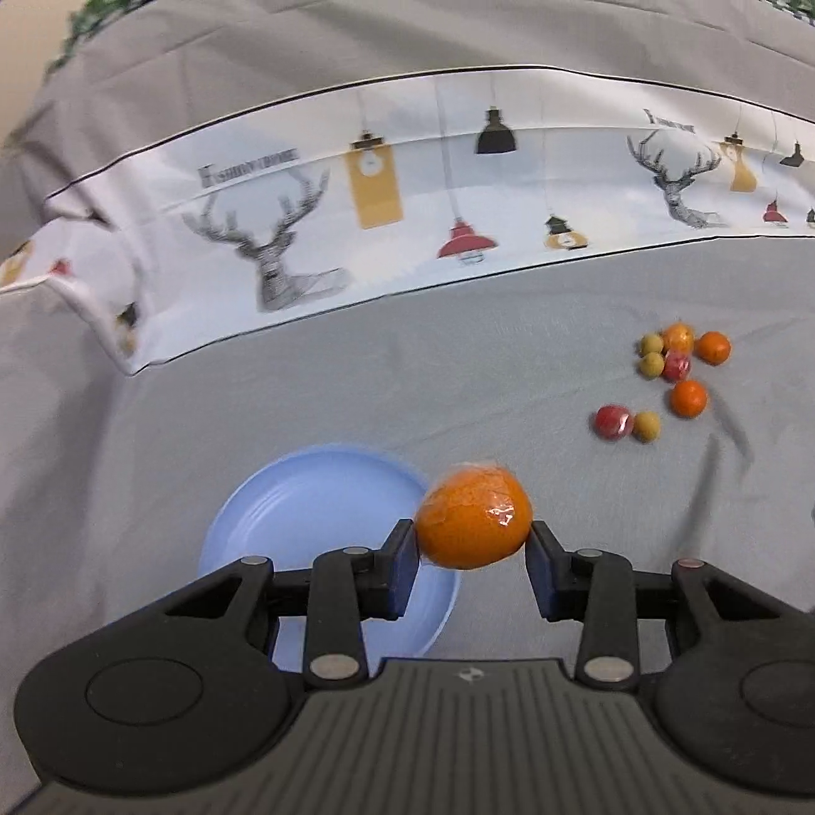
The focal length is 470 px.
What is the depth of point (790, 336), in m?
0.50
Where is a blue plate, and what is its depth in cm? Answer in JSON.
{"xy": [312, 502], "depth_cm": 35.9}
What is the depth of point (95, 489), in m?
0.34
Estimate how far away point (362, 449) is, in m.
0.37
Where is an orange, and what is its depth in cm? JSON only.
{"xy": [476, 516], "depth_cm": 13.6}
